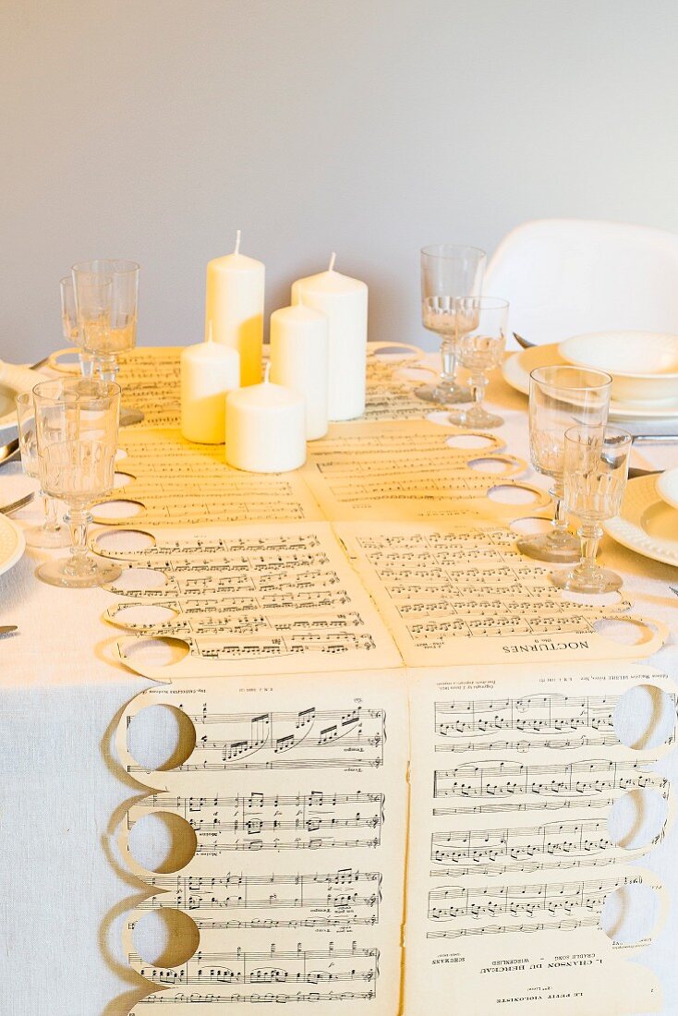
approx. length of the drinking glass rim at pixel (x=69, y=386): 0.07 meters
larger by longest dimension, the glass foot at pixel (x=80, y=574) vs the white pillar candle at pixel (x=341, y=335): the white pillar candle
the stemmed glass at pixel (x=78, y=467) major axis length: 0.16 meters
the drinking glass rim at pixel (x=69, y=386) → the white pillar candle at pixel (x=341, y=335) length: 0.37 meters
